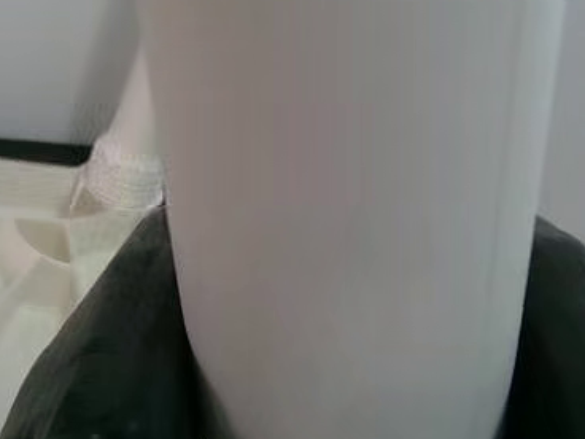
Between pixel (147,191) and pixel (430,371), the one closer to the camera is pixel (430,371).
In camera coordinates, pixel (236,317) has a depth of 5.9 centimeters.
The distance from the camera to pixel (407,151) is 5.3 centimeters.
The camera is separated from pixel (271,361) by 6.0 centimeters.
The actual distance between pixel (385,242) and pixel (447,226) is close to 0.6 centimeters.
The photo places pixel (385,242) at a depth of 5.4 centimeters.
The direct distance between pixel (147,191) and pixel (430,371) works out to 34.6 centimeters.
